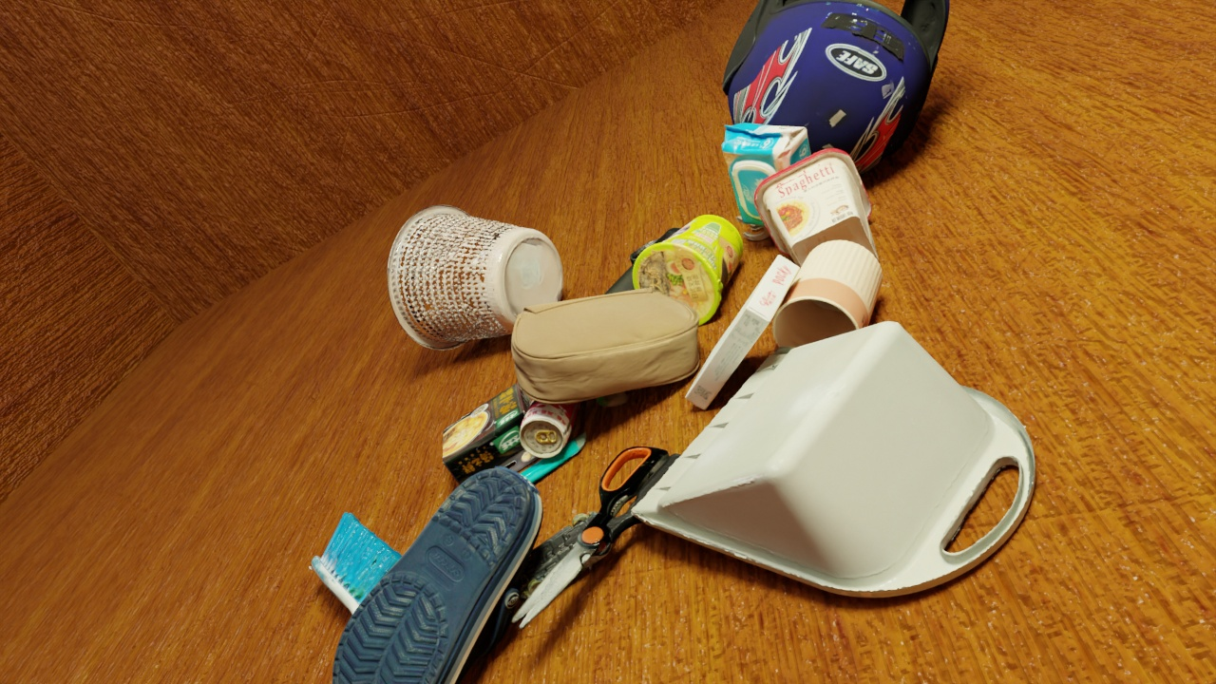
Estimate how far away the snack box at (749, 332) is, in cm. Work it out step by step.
Opposite edges: (792, 262), (693, 405)
Actual size ≈ 16.9 cm
Size in pixels = √((792 − 693)² + (405 − 262)²) = 174 px
Focal length ≈ 870 px
Distance = focal length × actual size ÷ size in pixels = 870 × 16.9 ÷ 174 = 84.5 cm
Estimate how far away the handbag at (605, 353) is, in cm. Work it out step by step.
Opposite edges: (513, 362), (698, 328)
Actual size ≈ 20.8 cm
Size in pixels = √((698 − 513)² + (362 − 328)²) = 188 px
Distance = focal length × actual size ÷ size in pixels = 870 × 20.8 ÷ 188 = 96.3 cm
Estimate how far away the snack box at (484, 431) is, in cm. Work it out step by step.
Opposite edges: (442, 460), (530, 403)
Actual size ≈ 12.5 cm
Size in pixels = √((530 − 442)² + (460 − 403)²) = 105 px
Distance = focal length × actual size ÷ size in pixels = 870 × 12.5 ÷ 105 = 103.6 cm
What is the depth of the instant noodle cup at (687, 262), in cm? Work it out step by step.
Opposite edges: (718, 216), (672, 297)
Actual size ≈ 11.4 cm
Size in pixels = √((718 − 672)² + (297 − 216)²) = 93 px
Distance = focal length × actual size ÷ size in pixels = 870 × 11.4 ÷ 93 = 106.6 cm
